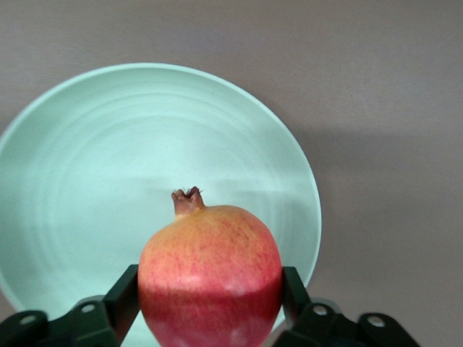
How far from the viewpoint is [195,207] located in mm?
139

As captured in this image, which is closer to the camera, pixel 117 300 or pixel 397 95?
pixel 117 300

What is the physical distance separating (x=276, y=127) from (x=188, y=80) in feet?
0.21

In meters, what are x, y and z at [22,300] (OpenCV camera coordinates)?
(-0.149, 0.089, 0.197)

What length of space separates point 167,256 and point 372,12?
21.1 cm

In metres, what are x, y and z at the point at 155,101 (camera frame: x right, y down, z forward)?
(-0.052, -0.049, 0.187)

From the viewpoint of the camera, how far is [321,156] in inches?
8.48

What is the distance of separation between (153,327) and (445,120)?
0.25m

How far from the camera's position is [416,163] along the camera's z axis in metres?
0.22

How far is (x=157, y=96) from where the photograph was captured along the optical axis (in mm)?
186

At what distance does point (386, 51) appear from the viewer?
0.663 feet

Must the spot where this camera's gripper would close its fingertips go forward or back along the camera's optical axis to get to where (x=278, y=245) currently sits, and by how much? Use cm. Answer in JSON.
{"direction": "forward", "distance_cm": 5.3}

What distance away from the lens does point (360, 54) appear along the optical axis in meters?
0.20

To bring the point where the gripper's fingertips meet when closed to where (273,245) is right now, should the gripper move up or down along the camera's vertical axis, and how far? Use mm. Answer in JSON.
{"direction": "up", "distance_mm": 24}

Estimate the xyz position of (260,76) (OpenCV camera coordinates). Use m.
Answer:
(0.019, -0.070, 0.200)

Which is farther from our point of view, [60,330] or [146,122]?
[146,122]

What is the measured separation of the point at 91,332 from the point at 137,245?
0.12m

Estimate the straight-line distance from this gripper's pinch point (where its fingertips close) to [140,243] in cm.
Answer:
7.9

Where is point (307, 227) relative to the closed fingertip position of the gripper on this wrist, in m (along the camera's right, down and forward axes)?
(0.066, -0.021, 0.044)

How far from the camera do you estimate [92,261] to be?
0.21 metres

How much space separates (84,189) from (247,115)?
0.13 m

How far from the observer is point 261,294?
12.0 cm

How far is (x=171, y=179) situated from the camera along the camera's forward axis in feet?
0.67

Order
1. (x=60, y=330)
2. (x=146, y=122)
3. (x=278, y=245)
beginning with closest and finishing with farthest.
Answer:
(x=60, y=330) → (x=146, y=122) → (x=278, y=245)

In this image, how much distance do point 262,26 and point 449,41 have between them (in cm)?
13.8

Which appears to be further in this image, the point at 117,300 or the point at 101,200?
the point at 101,200

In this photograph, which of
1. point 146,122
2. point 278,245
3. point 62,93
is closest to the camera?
point 62,93
